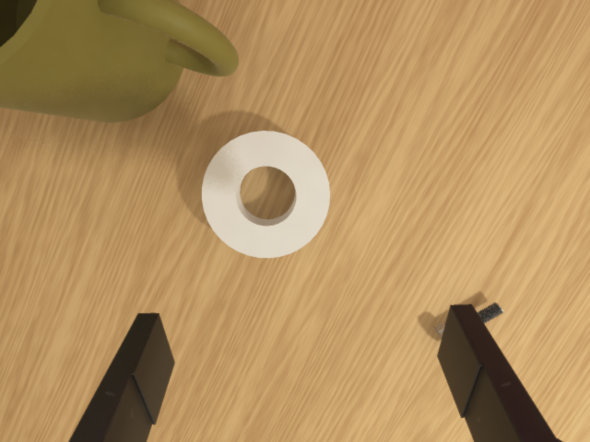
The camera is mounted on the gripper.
**What is the distance between the camera and the spot at pixel (329, 40), in cm? Roughly is fine.**
20 cm.

**The spot at pixel (494, 324) is how far from the camera, in cm? Roughly is fine.**
24 cm.

**the spot at pixel (61, 163) further than 13 cm from cam**
Yes.

**I need to know which is nearer the camera, the spot at pixel (318, 401) or the spot at pixel (56, 145).**
The spot at pixel (56, 145).

